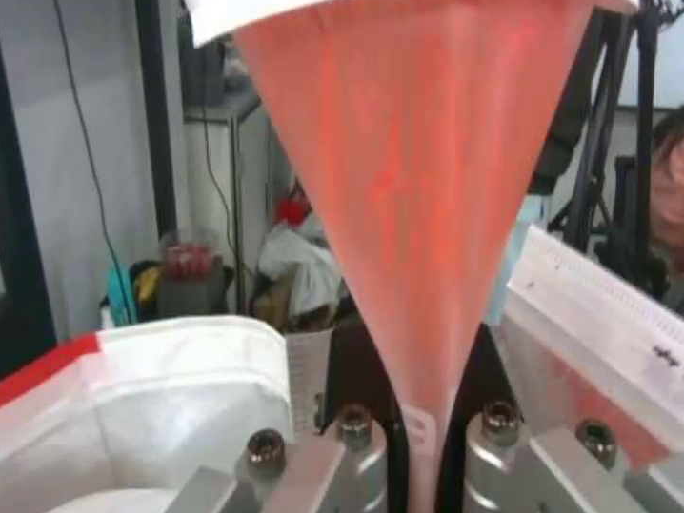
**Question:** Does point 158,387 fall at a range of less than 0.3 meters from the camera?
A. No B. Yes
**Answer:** B

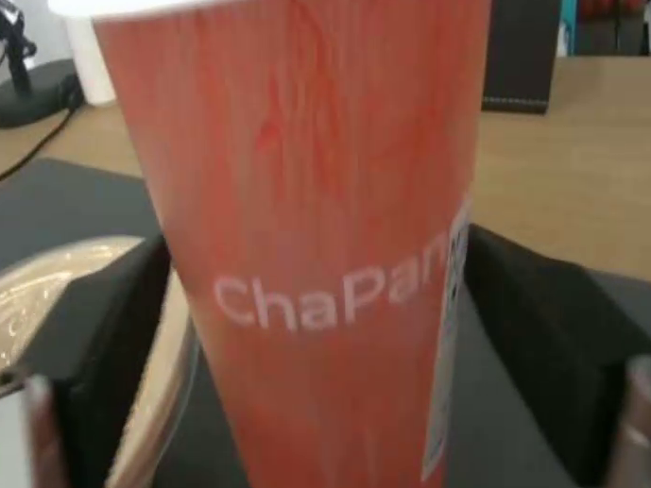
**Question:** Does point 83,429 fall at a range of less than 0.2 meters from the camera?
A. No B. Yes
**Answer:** B

